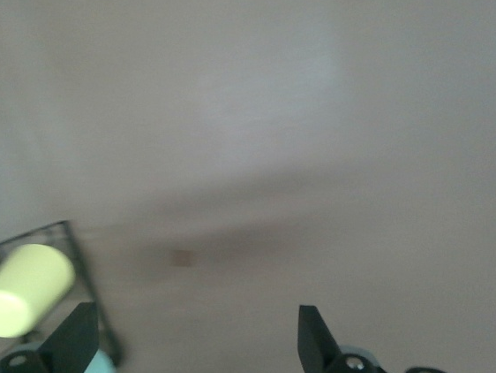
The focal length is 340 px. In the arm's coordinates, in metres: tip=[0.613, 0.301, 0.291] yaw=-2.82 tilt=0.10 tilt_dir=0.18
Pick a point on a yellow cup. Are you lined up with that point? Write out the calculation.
Yellow cup: pixel (23, 290)
Going straight down, the gripper lands at: (235, 210)
Offset right in the image ≈ -0.206 m
Offset up in the image ≈ -0.057 m
Image right, in the arm's axes = (cos(yaw), sin(yaw)) = (cos(-2.82), sin(-2.82)) = (-0.949, -0.316)
Image up, in the arm's axes = (-sin(yaw), cos(yaw)) = (0.316, -0.949)
Move = offset right × image right + offset up × image up = -0.206 × (-0.949, -0.316) + (-0.057) × (0.316, -0.949) = (0.177, 0.119) m
New position = tip + move = (0.613, 0.301) + (0.177, 0.119) = (0.790, 0.420) m
Distance to move = √(0.177² + 0.119²) = 0.213 m
Lined up (within 0.02 m)? 0.213 ≥ 0.02, so no
